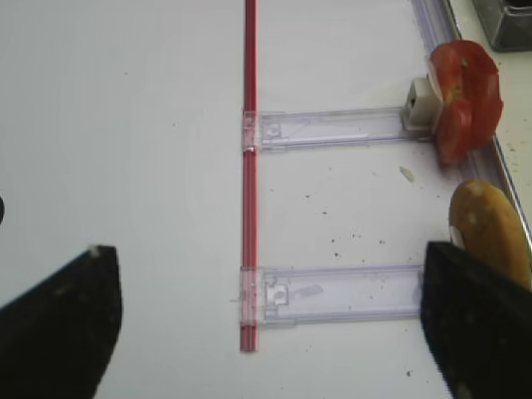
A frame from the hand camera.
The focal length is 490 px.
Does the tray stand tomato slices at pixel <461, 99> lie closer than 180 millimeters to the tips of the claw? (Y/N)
N

